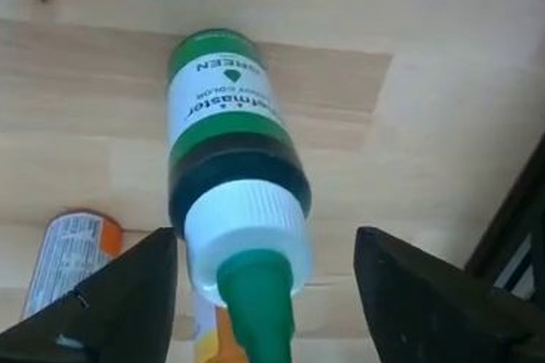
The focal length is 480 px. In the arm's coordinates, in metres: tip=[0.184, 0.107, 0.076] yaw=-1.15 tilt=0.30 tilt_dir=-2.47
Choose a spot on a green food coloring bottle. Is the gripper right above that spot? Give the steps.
Green food coloring bottle: at (232, 161)
Going straight down, the gripper lands at: (278, 254)
Gap right in the picture ≈ -0.009 m
Gap up in the picture ≈ 0.018 m
Picture right, in the arm's axes = (cos(yaw), sin(yaw)) = (cos(-1.15), sin(-1.15)) = (0.408, -0.913)
Picture up, in the arm's axes = (-sin(yaw), cos(yaw)) = (0.913, 0.408)
Move = gap right · picture right + gap up · picture up = -0.009 · (0.408, -0.913) + 0.018 · (0.913, 0.408) = (0.013, 0.016) m
Target = tip + move = (0.184, 0.107) + (0.013, 0.016) = (0.197, 0.123) m
Length of the move = √(0.013² + 0.016²) = 0.021 m
Lined up (within 0.02 m)? 0.021 ≥ 0.02, so no
